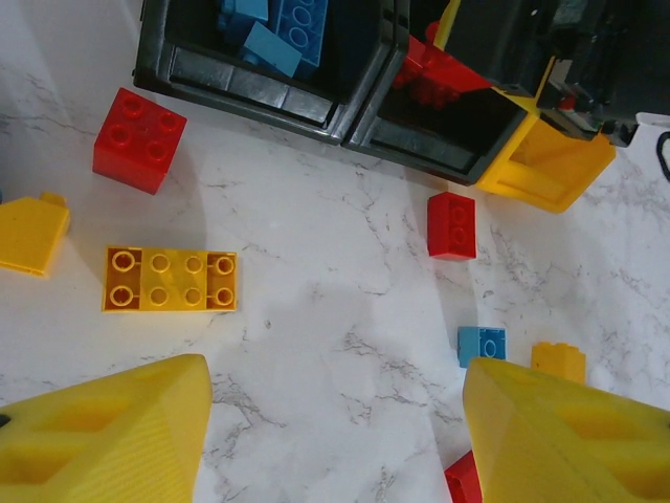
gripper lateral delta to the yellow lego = 8.3 centimeters left
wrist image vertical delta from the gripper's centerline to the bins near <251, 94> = 3.6 centimeters up
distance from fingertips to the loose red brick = 24.1 centimeters
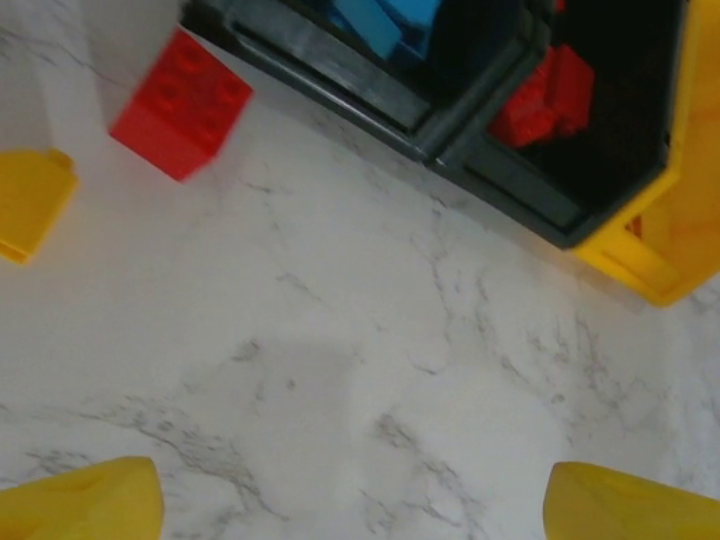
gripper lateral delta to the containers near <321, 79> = 1.5 centimeters left
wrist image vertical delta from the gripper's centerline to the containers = 5.0 centimeters up
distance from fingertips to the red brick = 13.9 centimeters
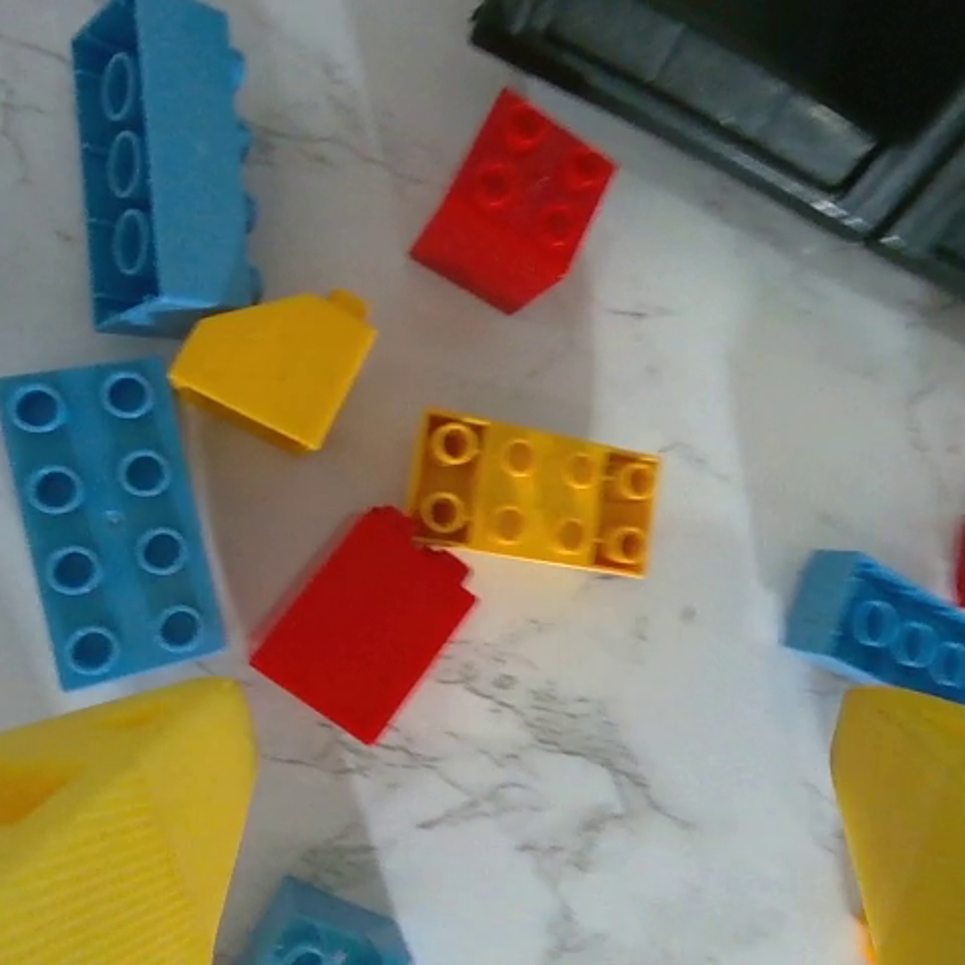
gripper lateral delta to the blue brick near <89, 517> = 9.1 centimeters left
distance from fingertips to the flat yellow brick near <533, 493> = 9.8 centimeters
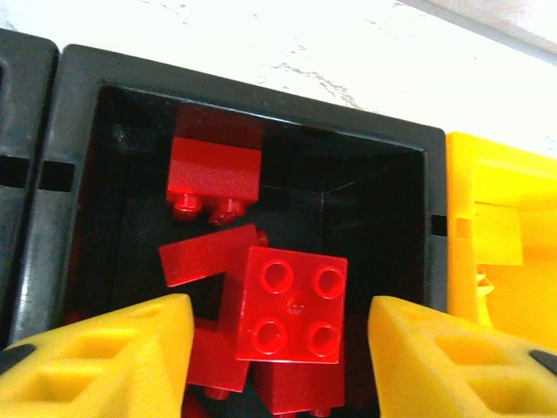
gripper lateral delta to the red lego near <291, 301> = 0.3 centimeters right
